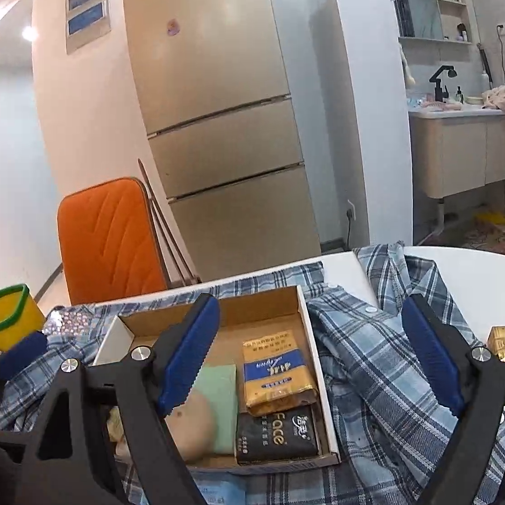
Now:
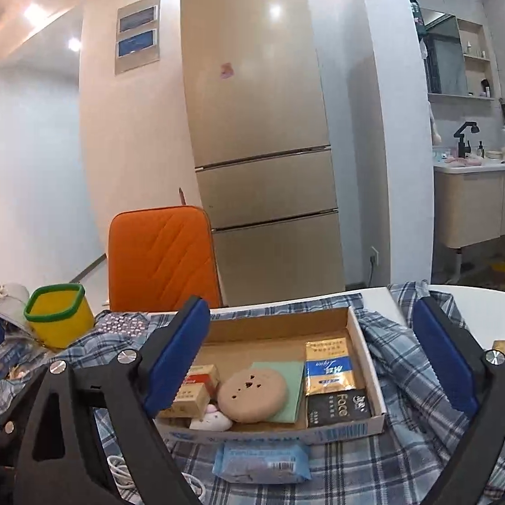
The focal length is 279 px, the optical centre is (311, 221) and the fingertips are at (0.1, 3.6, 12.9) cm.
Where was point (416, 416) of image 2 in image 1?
[385, 442]
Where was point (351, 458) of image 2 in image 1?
[299, 496]
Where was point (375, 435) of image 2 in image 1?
[330, 467]
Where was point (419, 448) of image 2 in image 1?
[386, 491]
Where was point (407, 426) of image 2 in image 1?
[373, 455]
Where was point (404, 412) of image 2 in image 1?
[369, 435]
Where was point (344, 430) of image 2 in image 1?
[285, 467]
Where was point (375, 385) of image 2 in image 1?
[325, 405]
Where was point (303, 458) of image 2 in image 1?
[236, 496]
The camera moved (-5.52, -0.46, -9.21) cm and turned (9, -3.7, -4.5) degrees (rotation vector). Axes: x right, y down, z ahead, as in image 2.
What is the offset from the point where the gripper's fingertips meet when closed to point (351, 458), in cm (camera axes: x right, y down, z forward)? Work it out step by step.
In image 1: (299, 496)
Lens distortion: too large to triangulate
Estimated depth ≈ 18.7 cm
Right of the camera ≈ 3.7 cm
Down from the camera ≈ 22.0 cm
Offset = (right, down, depth) − fingertips = (3.7, 22.0, 18.7) − (0.1, 3.6, 12.9) = (3.6, 18.4, 5.8) cm
Is that point where the fingertips would close? no
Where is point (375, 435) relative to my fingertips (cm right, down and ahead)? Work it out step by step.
In image 1: (330, 467)
Lens distortion: too large to triangulate
Estimated depth ≈ 21.0 cm
Right of the camera ≈ 6.3 cm
Down from the camera ≈ 21.2 cm
Offset = (right, down, depth) − fingertips = (6.3, 21.2, 21.0) − (0.1, 3.6, 12.9) = (6.2, 17.6, 8.1) cm
Is that point where the fingertips would close? no
